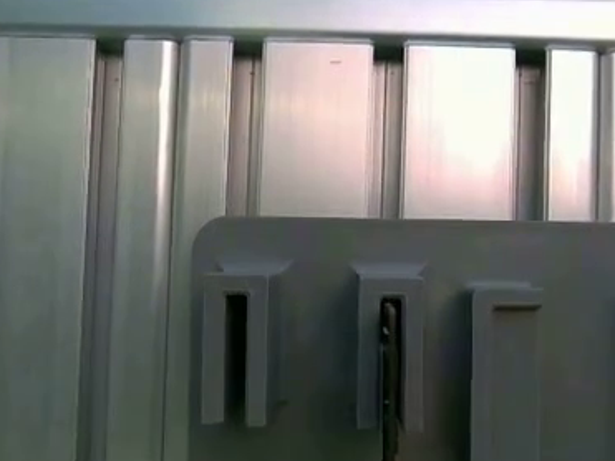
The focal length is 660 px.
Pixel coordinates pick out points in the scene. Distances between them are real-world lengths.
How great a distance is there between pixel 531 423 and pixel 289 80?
0.362 feet

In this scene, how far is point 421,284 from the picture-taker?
0.518 ft

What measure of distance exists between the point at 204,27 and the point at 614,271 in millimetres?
129

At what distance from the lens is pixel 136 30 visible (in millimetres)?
185

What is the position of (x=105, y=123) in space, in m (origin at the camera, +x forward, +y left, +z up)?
(0.188, 0.057, 0.030)

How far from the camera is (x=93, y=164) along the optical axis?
187 millimetres

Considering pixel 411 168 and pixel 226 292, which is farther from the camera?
pixel 411 168

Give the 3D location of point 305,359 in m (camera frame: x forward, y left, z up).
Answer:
(0.174, 0.000, -0.034)

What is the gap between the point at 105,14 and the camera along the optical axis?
7.28 inches

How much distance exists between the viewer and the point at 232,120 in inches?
7.30

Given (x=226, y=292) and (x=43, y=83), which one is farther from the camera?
(x=43, y=83)

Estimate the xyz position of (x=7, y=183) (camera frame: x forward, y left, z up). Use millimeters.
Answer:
(186, 84, 13)

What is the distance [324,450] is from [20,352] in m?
0.088

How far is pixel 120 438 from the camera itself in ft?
0.598

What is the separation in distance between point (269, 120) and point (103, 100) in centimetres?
4.8

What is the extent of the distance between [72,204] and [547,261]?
13.0 cm

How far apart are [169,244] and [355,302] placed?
5.4cm

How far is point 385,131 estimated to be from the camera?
18.3cm

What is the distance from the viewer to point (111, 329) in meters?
0.184

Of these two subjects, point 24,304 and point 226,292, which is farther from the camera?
point 24,304

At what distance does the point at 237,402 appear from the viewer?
0.162 meters
